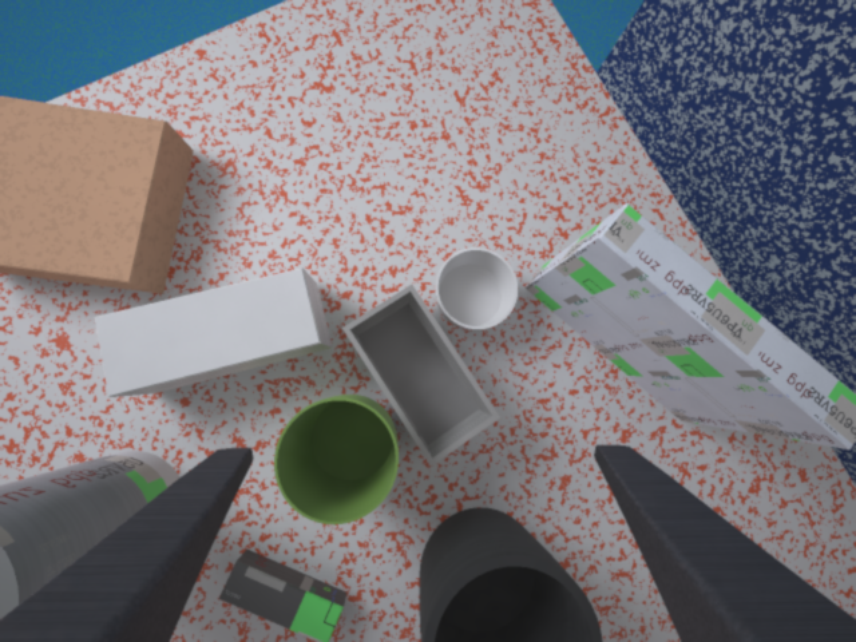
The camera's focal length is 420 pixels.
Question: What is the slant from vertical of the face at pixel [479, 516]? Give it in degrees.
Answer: about 3°

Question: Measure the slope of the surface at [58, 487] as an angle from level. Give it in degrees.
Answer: about 90°

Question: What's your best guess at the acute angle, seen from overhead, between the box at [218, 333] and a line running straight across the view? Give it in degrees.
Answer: about 15°

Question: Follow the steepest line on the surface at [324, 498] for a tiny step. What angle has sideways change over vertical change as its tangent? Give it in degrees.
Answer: about 1°

